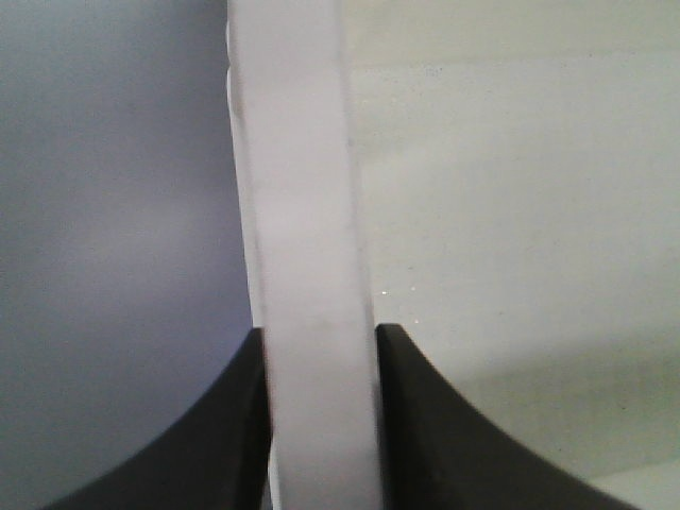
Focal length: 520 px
Need to know how much deeper the surface at (413, 84) is than the surface at (284, 23).
221 mm.
Compare the depth of the surface at (548, 492) and the surface at (576, 67); which is closer to the camera?
The surface at (548, 492).
For this image, determine the depth of the surface at (597, 60).
339 mm.
Estimate depth: the surface at (339, 98).
90 mm.
